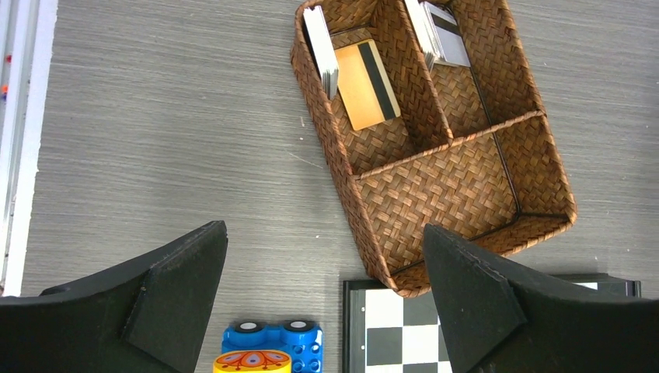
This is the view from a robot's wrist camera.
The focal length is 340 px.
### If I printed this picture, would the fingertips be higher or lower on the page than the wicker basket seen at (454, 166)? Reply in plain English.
The fingertips are lower in the picture.

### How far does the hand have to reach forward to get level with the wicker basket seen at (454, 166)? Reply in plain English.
173 mm more.

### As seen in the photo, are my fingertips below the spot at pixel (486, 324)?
No.

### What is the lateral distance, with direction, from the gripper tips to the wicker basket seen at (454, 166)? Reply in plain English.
Estimate: 141 mm right.

